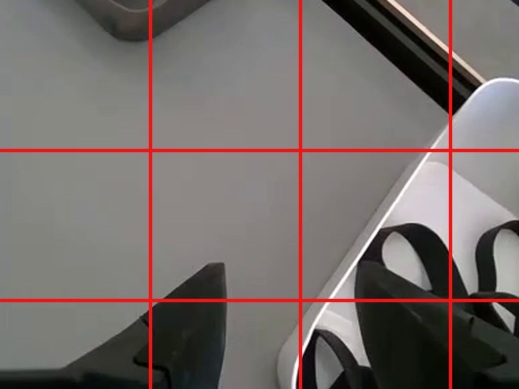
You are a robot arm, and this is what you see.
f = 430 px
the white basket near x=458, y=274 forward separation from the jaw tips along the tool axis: 0.111 m
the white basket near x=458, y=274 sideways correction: right by 0.100 m
